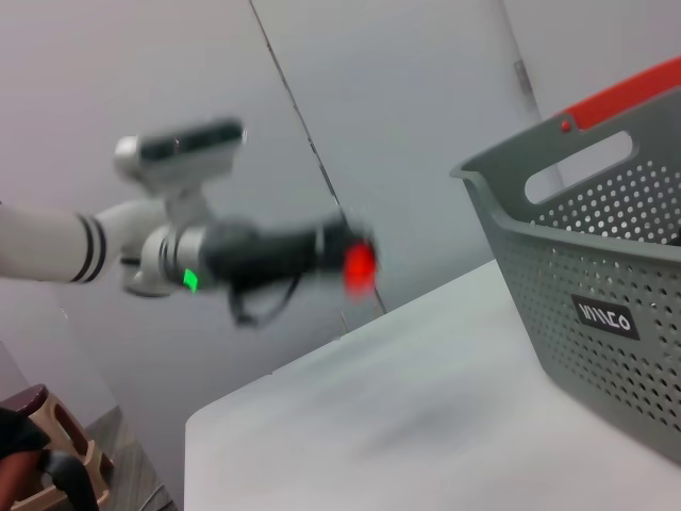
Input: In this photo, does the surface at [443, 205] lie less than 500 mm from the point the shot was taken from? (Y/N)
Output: N
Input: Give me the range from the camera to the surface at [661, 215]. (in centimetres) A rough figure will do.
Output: about 59 cm
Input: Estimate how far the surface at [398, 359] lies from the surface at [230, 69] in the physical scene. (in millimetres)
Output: about 459 mm
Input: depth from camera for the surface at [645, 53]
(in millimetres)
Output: about 703 mm
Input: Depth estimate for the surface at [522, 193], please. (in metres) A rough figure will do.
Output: about 0.56 m
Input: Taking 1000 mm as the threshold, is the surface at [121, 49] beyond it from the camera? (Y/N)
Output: N
